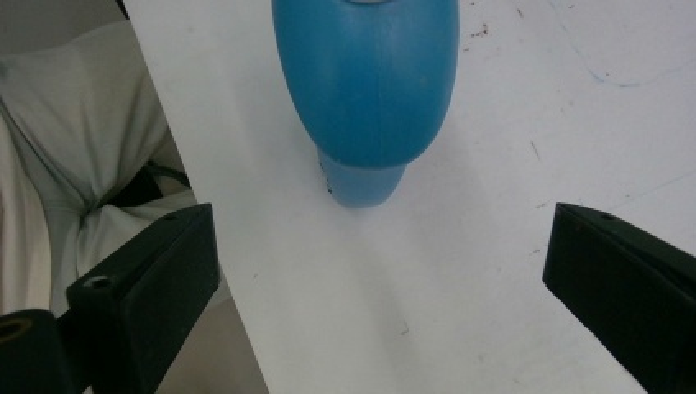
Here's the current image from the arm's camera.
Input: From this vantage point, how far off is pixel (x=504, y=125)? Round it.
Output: Around 26cm.
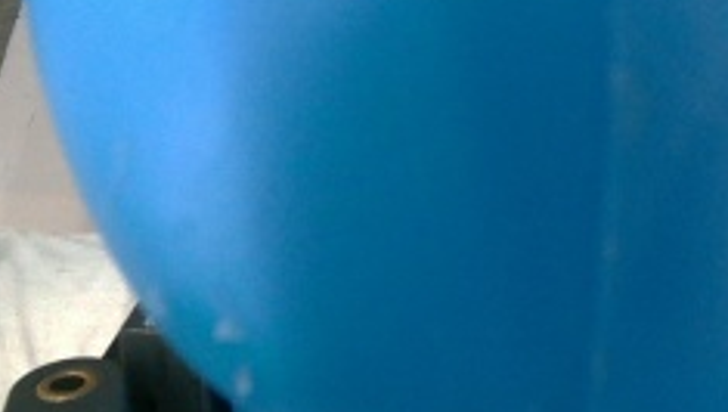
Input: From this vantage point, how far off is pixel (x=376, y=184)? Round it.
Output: Around 4cm.
